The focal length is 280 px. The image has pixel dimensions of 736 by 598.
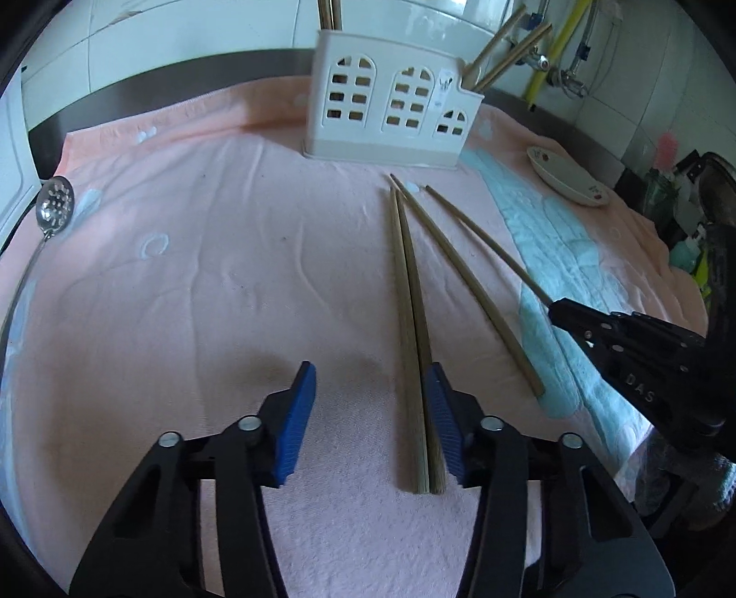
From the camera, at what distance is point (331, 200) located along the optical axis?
226mm

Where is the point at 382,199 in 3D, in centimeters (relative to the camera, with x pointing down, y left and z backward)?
(-8.6, -1.0, -24.1)

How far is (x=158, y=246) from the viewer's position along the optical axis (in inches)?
6.38

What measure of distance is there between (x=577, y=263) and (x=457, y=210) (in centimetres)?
15.6

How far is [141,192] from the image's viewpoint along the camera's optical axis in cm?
19.3

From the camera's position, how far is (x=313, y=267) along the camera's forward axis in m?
0.177

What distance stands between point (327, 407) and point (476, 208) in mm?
242

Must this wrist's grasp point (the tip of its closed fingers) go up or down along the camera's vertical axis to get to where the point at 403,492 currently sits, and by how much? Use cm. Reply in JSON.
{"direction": "down", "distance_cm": 5.3}

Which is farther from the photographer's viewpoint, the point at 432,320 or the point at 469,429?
the point at 432,320

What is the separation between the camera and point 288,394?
90 millimetres

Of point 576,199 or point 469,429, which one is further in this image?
point 576,199

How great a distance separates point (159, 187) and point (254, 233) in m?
0.137

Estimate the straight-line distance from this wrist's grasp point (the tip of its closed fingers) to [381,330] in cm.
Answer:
3.3

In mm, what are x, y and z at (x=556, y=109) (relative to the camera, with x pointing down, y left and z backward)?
(-429, -424, -433)

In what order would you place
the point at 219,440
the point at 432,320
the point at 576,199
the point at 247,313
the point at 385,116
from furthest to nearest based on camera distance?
the point at 576,199 → the point at 385,116 → the point at 432,320 → the point at 247,313 → the point at 219,440

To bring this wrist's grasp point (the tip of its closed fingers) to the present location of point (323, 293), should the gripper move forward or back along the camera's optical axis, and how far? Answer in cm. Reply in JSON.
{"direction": "forward", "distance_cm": 3.6}

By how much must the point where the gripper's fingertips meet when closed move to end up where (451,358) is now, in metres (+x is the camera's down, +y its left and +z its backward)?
(0.000, -0.047, -0.024)

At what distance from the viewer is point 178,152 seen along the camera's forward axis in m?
0.246

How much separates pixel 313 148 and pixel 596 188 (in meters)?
0.529

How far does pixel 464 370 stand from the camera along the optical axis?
151 mm

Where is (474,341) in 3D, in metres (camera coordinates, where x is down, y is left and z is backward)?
(0.027, -0.063, -0.165)

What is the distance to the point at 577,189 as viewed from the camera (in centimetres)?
41.0

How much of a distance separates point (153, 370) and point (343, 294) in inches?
4.72

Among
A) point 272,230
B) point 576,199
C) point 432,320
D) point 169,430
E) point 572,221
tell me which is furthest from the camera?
point 576,199

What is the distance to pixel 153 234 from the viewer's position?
0.167 m

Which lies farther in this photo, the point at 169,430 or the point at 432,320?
the point at 432,320

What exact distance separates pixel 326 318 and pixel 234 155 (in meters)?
0.227
